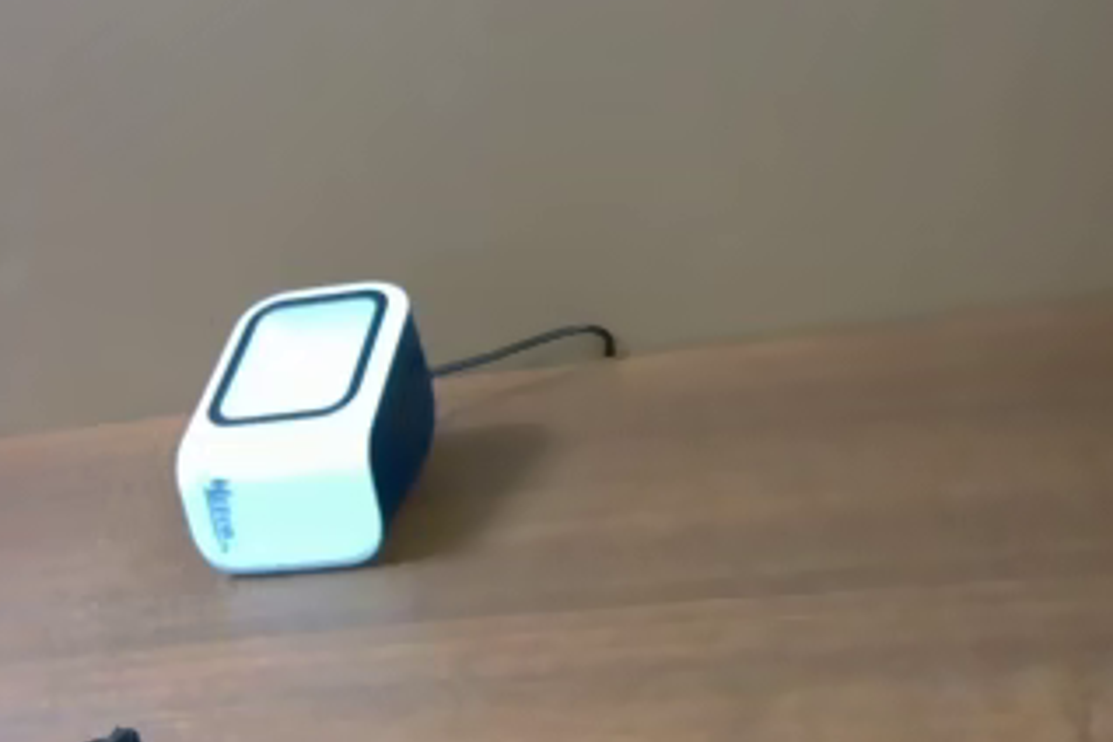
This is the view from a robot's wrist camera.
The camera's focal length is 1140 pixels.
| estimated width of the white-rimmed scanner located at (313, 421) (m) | 0.106 |
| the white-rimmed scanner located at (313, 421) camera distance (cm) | 48.1 |
